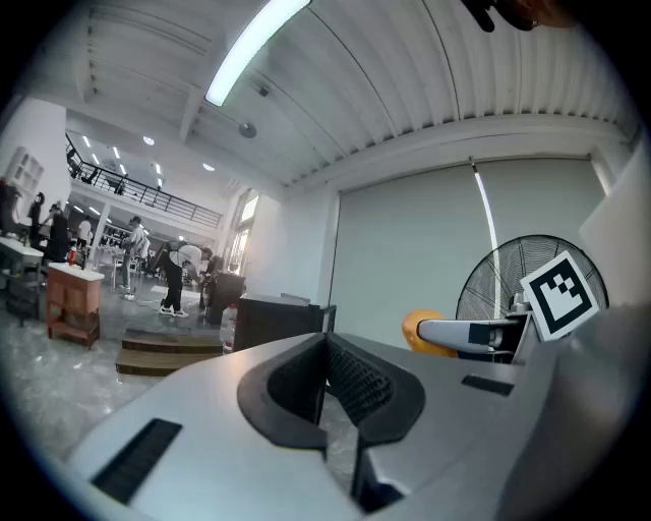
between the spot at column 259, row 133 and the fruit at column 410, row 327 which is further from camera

spot at column 259, row 133

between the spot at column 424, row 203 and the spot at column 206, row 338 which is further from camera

spot at column 206, row 338

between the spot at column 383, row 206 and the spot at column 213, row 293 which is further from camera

spot at column 213, row 293

